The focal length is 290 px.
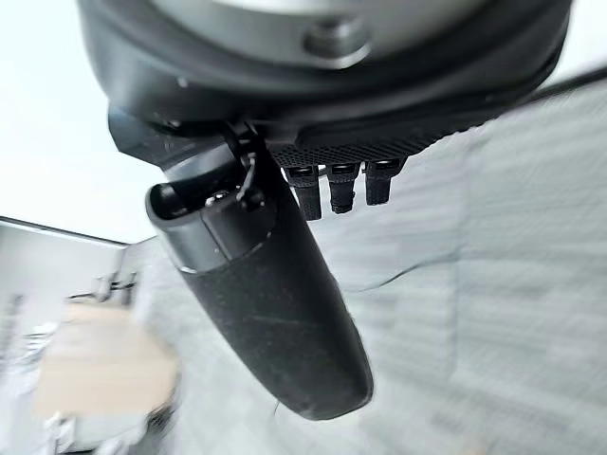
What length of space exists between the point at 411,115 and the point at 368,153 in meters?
0.023

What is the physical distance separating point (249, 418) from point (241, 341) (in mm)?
1341

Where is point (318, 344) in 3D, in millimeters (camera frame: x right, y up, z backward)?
(4, -29, -77)

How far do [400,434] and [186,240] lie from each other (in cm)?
87.6

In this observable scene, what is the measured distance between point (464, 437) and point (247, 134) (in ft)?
2.669

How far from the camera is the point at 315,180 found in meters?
0.130

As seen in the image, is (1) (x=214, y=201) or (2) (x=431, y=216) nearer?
(1) (x=214, y=201)

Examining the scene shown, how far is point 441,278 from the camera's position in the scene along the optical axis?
0.737m

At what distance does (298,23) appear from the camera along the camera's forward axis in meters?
0.045

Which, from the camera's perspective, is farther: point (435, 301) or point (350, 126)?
point (435, 301)

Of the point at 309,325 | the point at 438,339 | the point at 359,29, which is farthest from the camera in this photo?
the point at 438,339

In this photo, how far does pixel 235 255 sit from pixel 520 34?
6.8 centimetres

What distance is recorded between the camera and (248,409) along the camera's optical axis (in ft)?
3.957

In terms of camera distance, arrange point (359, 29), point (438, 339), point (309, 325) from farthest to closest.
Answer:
point (438, 339), point (309, 325), point (359, 29)

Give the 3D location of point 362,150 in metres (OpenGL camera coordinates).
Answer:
(0.017, 0.024, -0.080)

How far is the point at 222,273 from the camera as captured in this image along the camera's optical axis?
66mm

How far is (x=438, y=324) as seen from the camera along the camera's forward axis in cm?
71.8

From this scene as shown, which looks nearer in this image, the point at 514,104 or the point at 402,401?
the point at 514,104

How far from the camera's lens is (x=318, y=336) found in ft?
0.251

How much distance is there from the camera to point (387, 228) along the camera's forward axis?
2.950 feet

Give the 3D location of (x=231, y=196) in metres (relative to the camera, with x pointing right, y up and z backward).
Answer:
(-0.015, 0.009, -0.061)

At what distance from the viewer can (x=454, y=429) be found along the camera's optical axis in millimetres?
642

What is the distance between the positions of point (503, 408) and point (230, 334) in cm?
74.4
